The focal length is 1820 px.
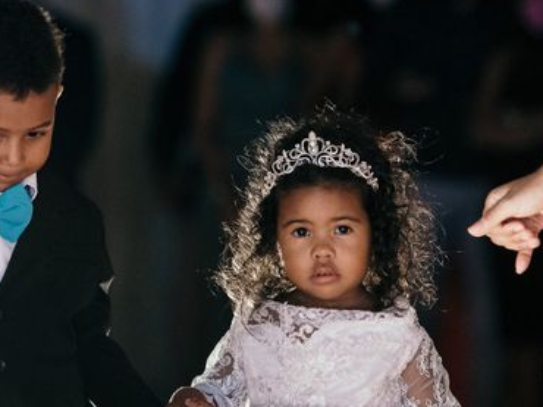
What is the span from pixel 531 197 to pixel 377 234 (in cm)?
66

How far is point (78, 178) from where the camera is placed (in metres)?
6.94

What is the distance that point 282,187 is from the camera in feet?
13.5

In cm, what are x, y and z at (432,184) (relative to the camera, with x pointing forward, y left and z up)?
(671, -59, 7)

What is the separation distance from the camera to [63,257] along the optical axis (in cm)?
398

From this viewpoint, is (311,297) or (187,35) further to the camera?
(187,35)

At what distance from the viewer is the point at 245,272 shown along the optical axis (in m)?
4.16

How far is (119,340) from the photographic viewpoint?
714cm

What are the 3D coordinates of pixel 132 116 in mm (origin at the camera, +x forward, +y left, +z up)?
(7261, 554, 346)

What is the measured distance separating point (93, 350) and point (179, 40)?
3057 mm

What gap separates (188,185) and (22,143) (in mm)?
3152

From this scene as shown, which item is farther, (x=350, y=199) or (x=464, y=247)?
(x=464, y=247)

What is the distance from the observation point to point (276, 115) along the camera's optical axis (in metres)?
6.68

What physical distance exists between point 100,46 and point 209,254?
0.96m

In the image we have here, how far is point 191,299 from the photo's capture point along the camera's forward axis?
23.5 ft

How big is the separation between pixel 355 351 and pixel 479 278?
9.84ft

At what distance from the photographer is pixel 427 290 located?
4208 millimetres

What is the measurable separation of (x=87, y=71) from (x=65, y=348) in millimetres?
2968

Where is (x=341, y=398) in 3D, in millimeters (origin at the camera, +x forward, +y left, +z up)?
(3904, -149, -418)

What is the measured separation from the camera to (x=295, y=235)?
4.00m
